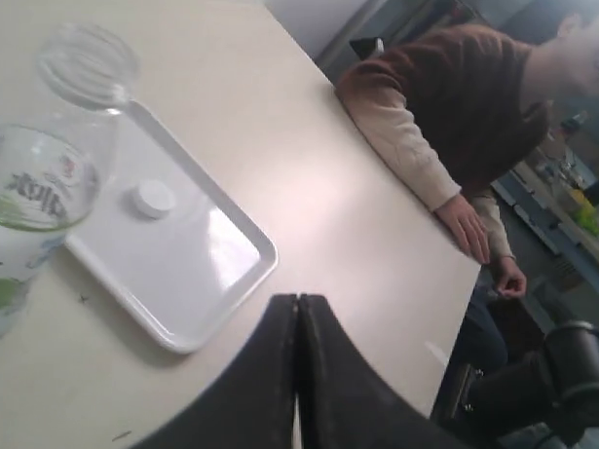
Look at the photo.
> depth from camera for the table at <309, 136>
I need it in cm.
Approximately 76.8 cm.
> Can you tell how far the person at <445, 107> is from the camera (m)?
It's about 0.968 m away.
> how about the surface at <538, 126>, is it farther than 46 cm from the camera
yes
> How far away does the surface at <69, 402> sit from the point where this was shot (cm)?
Maybe 32.8 cm.
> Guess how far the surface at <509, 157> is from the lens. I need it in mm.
1169 mm.
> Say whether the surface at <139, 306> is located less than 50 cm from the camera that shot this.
yes
